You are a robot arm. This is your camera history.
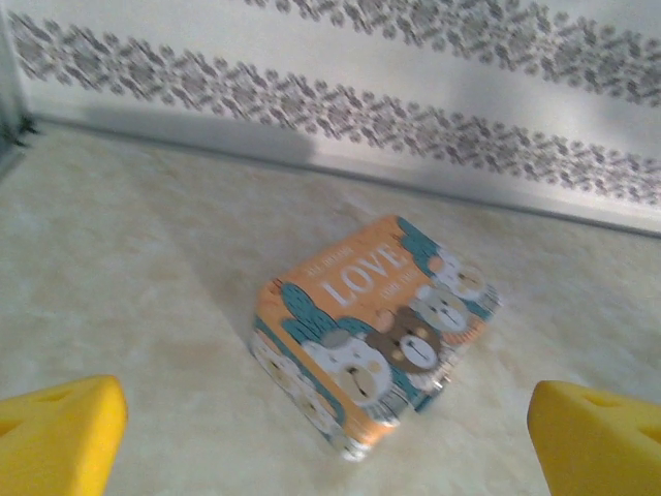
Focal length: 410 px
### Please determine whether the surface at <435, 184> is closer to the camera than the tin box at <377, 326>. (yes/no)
no

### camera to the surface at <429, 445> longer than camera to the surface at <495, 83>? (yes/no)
no

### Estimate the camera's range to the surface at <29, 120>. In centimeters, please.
Maybe 49.9 cm.

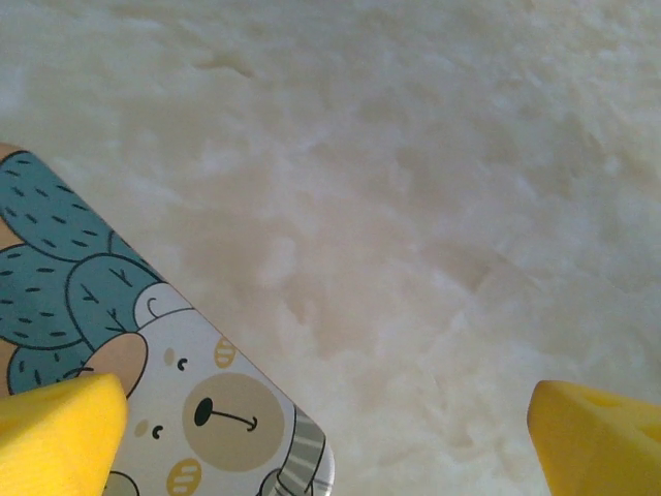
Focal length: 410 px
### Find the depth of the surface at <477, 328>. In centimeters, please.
I'd estimate 21.2 cm.

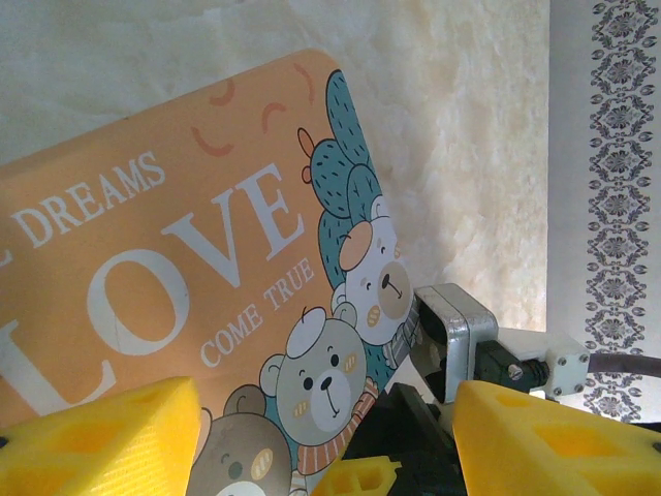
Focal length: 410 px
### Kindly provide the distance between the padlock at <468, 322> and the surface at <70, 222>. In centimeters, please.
Around 13.8 cm, point to point.

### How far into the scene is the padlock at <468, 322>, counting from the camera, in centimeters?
About 16.0 cm.

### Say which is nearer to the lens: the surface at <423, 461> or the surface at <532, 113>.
The surface at <423, 461> sits closer.

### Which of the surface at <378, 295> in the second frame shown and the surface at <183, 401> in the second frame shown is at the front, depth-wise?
The surface at <183, 401> in the second frame shown, it seems.

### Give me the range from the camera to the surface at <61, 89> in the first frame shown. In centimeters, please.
I'd estimate 48.3 cm.

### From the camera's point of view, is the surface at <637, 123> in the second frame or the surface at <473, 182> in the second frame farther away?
The surface at <637, 123> in the second frame.

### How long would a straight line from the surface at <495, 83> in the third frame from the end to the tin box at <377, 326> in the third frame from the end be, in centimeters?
Estimated: 36.7 cm.

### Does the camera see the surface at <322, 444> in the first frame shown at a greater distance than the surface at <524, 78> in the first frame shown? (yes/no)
no

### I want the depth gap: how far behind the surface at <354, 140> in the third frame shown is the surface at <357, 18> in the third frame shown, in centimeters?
The surface at <357, 18> in the third frame shown is farther by 11.2 cm.

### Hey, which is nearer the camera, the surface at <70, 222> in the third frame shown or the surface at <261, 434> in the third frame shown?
The surface at <70, 222> in the third frame shown, by the look of it.

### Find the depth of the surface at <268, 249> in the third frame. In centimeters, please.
It's about 11.8 cm away.

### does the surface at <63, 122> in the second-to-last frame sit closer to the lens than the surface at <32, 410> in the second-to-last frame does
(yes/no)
no

